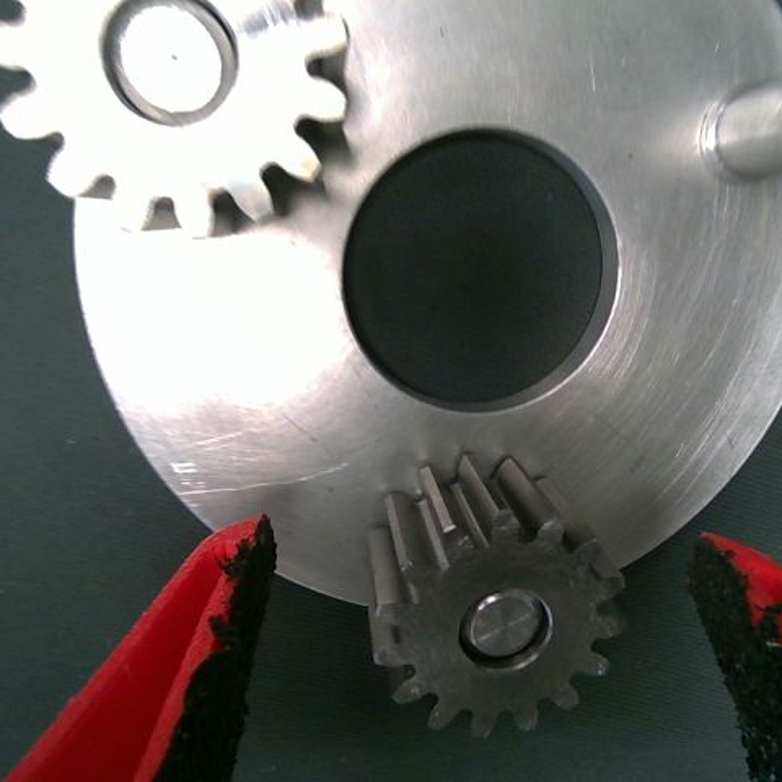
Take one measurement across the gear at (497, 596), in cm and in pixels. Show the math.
Actual span ~ 3.8 cm
Edge pixels: (375, 596), (613, 596)
Span in the image = 613 - 375 = 238 px
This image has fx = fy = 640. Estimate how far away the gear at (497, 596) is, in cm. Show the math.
Distance = focal length * actual span / span in the image = 640 * 3.8 / 238 = 10.2 cm
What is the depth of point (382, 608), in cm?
9.9
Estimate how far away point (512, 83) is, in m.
0.107
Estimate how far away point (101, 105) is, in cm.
7.7
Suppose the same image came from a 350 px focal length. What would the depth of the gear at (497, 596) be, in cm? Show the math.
Distance = focal length * actual span / span in the image = 350 * 3.8 / 238 = 5.6 cm
